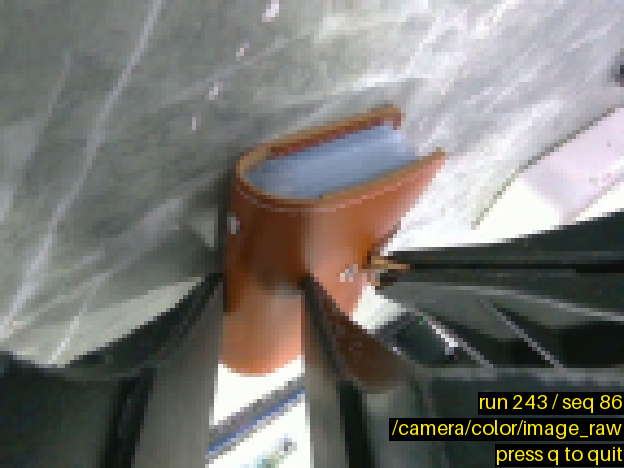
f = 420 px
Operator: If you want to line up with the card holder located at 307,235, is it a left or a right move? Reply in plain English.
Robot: Horizontally, the card holder located at 307,235 is offset from the gripper to the right.
